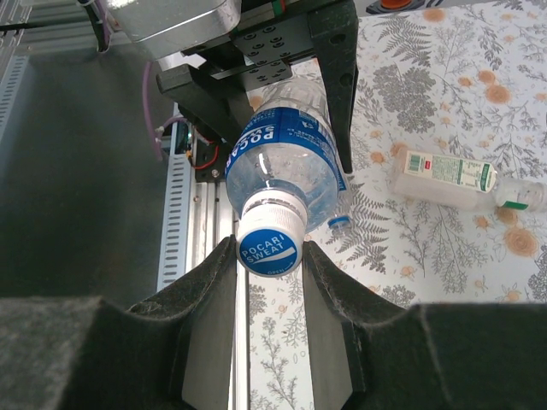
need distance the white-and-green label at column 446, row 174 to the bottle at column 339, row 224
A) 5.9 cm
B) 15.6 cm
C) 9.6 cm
B
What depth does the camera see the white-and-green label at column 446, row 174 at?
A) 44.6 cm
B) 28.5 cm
A
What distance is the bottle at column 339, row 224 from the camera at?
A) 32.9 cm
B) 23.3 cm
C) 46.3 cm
C
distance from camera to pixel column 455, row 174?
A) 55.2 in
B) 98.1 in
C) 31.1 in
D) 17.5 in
D
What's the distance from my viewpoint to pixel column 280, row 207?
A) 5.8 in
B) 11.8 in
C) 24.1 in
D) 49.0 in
A
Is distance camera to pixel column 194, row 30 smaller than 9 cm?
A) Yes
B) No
B
